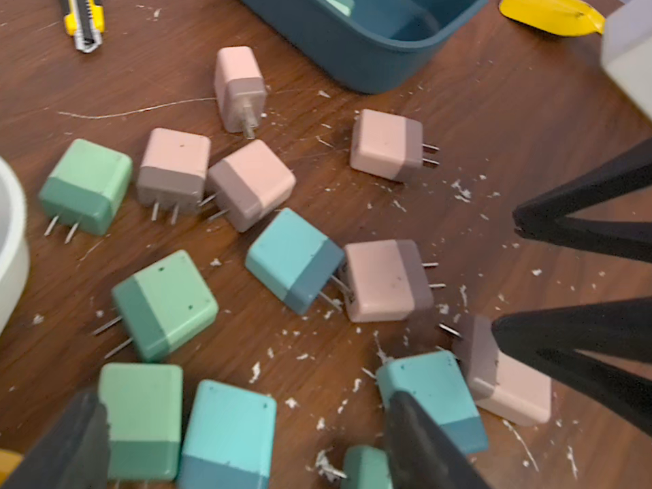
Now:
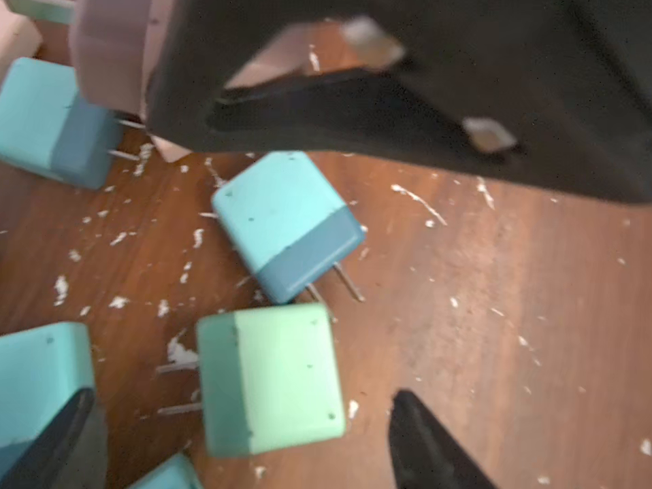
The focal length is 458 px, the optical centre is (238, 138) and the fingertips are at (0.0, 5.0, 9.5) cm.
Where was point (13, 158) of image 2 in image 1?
[266, 271]
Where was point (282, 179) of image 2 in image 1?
[440, 375]
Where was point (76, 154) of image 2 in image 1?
[308, 290]
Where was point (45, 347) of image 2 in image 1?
[260, 409]
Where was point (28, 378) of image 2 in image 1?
[245, 424]
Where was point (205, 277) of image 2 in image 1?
[355, 417]
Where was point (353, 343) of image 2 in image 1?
out of view
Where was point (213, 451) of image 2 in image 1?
out of view
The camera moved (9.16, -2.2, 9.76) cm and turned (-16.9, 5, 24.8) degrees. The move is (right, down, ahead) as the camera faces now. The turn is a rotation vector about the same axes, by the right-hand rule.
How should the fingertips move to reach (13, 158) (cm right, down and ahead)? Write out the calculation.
Same point in image 1: (266, 271)
Lens distortion: small
Corrected for the turn = (266, 271) rotated by (16.9, -5, -24.8) degrees = (249, 122)
Shift in x = 249 − 13 = 236 px
Pixels from centre = 249 − 238 = 11 px
Depth = (focal length × move right − pixels from centre × move ahead) / shift = (458 × 9.16 − 11 × 9.76) / 236 = (4195.28 − 107.36) / 236 = 4087.92 / 236 = 17.3 cm
Right of the camera = (x − centre x) × depth / focal length = (13 − 238) × 17.3 / 458 = -8.5 cm
Down from the camera = (y − centre y) × depth / focal length = (158 − 138) × 17.3 / 458 = 0.8 cm
From the fingertips = (right, down, depth) − fingertips = (-8.5, 0.8, 17.3) − (0.0, 5.0, 9.5) = (-8.5, -4.2, 7.8) cm
If I closed now, would that point be between the fingertips? no
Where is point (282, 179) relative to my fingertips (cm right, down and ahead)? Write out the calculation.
Same point in image 1: (440, 375)
Lens distortion: small
Corrected for the turn = (440, 375) rotated by (16.9, -5, -24.8) degrees = (427, 137)
Shift in x = 427 − 282 = 145 px
Pixels from centre = 427 − 238 = 189 px
Depth = (focal length × move right − pixels from centre × move ahead) / shift = (458 × 9.16 − 189 × 9.76) / 145 = (4195.28 − 1844.64) / 145 = 2350.64 / 145 = 16.2 cm
Right of the camera = (x − centre x) × depth / focal length = (282 − 238) × 16.2 / 458 = 1.6 cm
Down from the camera = (y − centre y) × depth / focal length = (179 − 138) × 16.2 / 458 = 1.5 cm
From the fingertips = (right, down, depth) − fingertips = (1.6, 1.5, 16.2) − (0.0, 5.0, 9.5) = (1.6, -3.5, 6.7) cm
If I closed now, would that point be between the fingertips? no
